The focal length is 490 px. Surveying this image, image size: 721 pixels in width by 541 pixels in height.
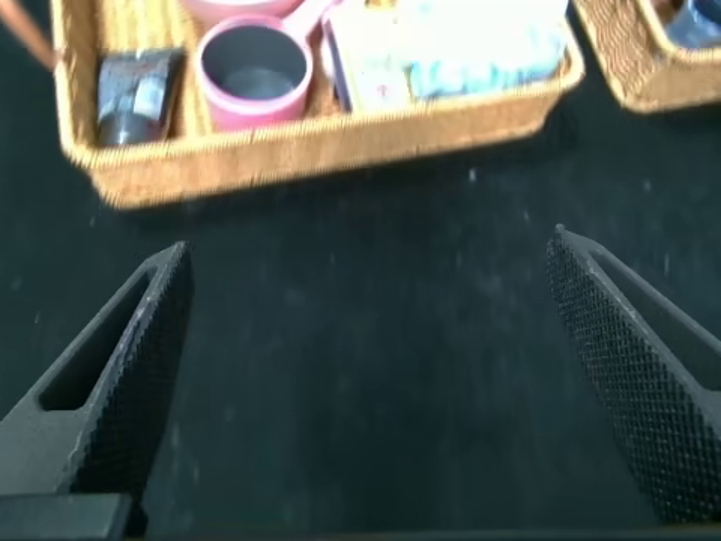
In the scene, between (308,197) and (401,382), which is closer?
(401,382)

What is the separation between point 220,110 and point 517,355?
295 mm

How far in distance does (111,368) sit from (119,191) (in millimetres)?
330

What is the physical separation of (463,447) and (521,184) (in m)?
0.230

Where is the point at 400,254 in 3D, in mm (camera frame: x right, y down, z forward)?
(32, -13, 400)

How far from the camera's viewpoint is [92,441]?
71 millimetres

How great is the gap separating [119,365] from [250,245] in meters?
0.311

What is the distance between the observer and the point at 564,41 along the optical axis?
369 mm

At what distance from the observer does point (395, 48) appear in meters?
0.381

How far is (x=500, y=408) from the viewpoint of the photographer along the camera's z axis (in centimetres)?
36.5

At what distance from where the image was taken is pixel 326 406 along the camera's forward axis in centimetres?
35.0

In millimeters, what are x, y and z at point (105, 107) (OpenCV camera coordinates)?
(-195, -125, 357)

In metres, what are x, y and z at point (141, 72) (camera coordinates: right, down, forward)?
(-0.182, -0.164, 0.389)

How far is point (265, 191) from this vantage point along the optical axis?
0.406 m

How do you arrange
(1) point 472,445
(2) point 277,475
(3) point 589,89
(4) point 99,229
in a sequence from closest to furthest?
(2) point 277,475, (1) point 472,445, (4) point 99,229, (3) point 589,89

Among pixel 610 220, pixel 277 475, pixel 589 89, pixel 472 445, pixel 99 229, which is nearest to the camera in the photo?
pixel 277 475

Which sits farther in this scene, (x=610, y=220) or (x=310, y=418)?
(x=610, y=220)

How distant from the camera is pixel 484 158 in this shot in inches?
17.36

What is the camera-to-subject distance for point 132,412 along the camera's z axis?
0.279 feet

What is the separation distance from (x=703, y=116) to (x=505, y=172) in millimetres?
215

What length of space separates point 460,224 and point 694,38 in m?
0.261

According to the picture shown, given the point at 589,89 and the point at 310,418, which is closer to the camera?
the point at 310,418

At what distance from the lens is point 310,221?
1.316ft
